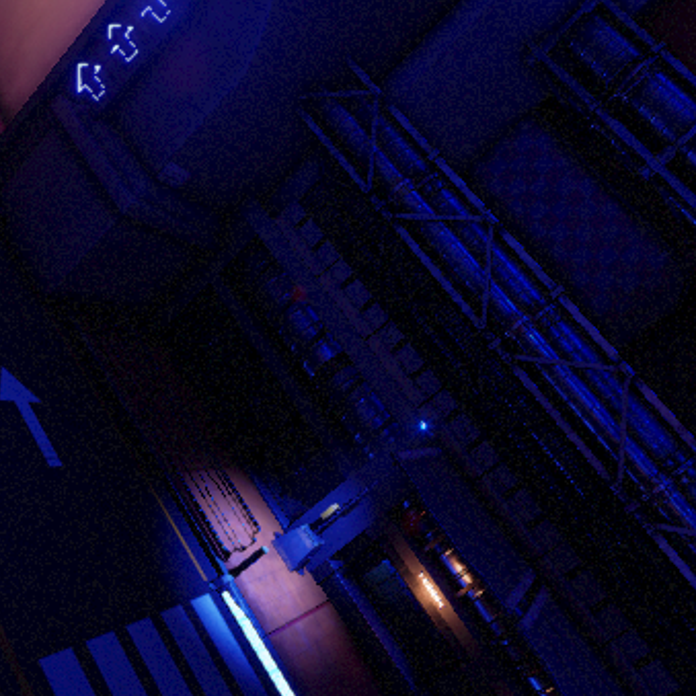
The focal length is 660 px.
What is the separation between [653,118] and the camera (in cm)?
1944

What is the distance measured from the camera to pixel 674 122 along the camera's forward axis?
19.1m

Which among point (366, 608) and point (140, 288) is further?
point (140, 288)

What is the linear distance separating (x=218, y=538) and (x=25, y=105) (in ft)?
46.7

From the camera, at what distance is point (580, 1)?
20474 mm

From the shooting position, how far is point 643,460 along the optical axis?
49.3 ft

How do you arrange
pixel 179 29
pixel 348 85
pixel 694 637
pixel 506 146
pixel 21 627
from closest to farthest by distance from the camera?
pixel 21 627 < pixel 694 637 < pixel 179 29 < pixel 348 85 < pixel 506 146

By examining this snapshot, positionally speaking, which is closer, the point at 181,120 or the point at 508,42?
the point at 181,120

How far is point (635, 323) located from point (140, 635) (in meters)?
17.5

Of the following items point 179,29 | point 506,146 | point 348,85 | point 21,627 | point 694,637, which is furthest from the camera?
point 506,146

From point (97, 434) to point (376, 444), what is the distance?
7725mm

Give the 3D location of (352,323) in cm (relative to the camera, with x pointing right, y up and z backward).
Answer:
(12, 67, -1974)

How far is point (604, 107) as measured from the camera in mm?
19720

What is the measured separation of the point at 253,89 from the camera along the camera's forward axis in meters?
18.2

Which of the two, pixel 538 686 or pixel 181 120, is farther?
pixel 181 120

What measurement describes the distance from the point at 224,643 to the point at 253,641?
90 centimetres

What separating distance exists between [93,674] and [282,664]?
521 centimetres

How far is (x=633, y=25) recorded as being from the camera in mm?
19533

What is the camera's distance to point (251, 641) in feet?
50.3

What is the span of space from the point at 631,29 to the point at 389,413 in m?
13.0

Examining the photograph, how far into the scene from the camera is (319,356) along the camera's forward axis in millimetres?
20323

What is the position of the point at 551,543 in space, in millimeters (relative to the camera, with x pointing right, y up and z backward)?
(5308, -5139, -16845)

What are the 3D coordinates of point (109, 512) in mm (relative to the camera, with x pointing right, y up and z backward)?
(-5483, -3822, -14884)
